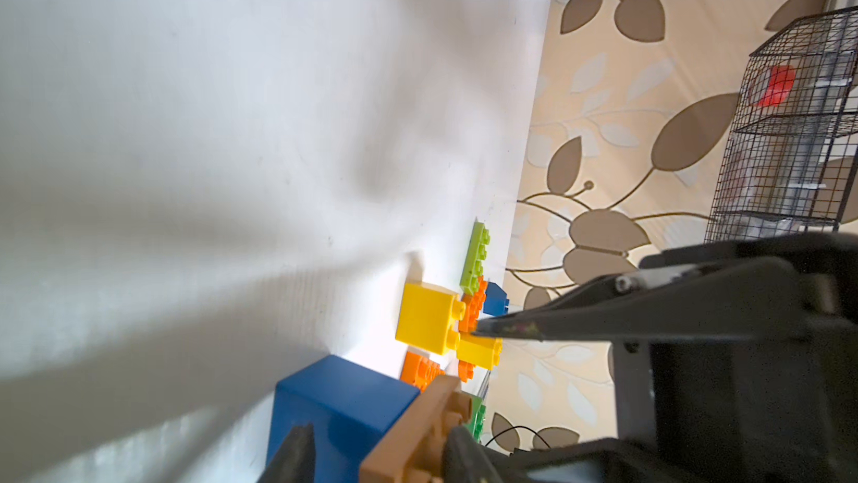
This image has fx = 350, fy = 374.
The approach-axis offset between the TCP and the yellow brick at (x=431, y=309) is 10 centimeters.
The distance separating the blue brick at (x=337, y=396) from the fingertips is 2 centimeters.
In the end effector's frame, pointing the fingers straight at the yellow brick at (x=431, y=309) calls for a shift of 3 centimeters to the right and 3 centimeters down.
